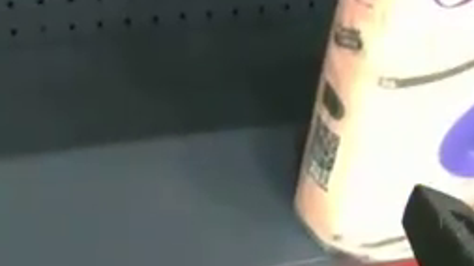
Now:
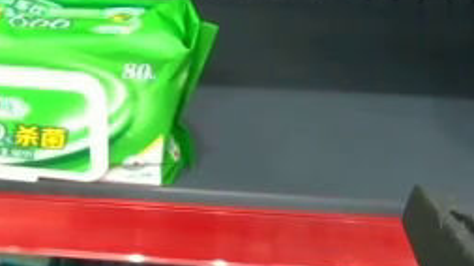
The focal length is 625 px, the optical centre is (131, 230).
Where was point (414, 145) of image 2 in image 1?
[161, 203]
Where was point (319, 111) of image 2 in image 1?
[54, 179]
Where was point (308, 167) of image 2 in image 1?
[41, 262]
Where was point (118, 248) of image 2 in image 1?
out of view
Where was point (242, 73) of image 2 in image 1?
out of view
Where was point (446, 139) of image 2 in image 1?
[194, 188]
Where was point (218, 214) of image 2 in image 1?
out of view
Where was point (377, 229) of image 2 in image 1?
out of view
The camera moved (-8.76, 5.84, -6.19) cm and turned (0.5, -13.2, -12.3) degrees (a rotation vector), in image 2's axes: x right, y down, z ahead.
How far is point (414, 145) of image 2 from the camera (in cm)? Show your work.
Match in image 1: (161, 203)
Lens distortion: small
With the camera's turn undone = (161, 203) rotated by (-0.5, 13.2, 12.3) degrees = (313, 231)
Disparity in x = 313 - 414 = -101 px
Pixels from centre = 313 - 131 = 182 px
Depth = (focal length * move right - pixels from centre * move ahead) / disparity = (625 * (-8.76) - 182 * (-6.19)) / (-101) = (-5475 - (-1126.58)) / (-101) = -4348.42 / (-101) = 43.1 cm
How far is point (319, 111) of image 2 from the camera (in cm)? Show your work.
Match in image 1: (54, 179)
Lens distortion: small
With the camera's turn undone = (54, 179) rotated by (-0.5, 13.2, 12.3) degrees = (210, 185)
Disparity in x = 210 - 319 = -109 px
Pixels from centre = 210 - 131 = 79 px
Depth = (focal length * move right - pixels from centre * move ahead) / disparity = (625 * (-8.76) - 79 * (-6.19)) / (-109) = (-5475 - (-489.01)) / (-109) = -4985.99 / (-109) = 45.7 cm
